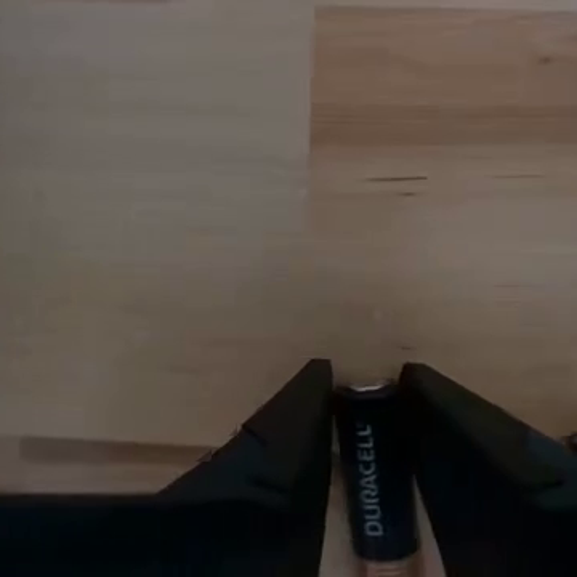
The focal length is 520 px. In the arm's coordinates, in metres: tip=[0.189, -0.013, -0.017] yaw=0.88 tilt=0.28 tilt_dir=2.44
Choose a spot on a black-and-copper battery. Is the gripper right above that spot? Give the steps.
Black-and-copper battery: at (366, 472)
Where the gripper would land: (365, 383)
Gap right in the picture: about -0.001 m
Gap up in the picture: about -0.011 m
Picture right, in the arm's axes = (cos(yaw), sin(yaw)) = (cos(0.88), sin(0.88)) = (0.637, 0.771)
Picture up, in the arm's axes = (-sin(yaw), cos(yaw)) = (-0.771, 0.637)
Move = gap right * picture right + gap up * picture up = -0.001 * (0.637, 0.771) + (-0.011) * (-0.771, 0.637) = (0.008, -0.008) m
New position = tip + move = (0.189, -0.013) + (0.008, -0.008) = (0.197, -0.021) m
Distance to move = sqrt(0.008^2 + (-0.008)^2) = 0.011 m
Lined up (within 0.02 m)? 0.011 < 0.02, so yes
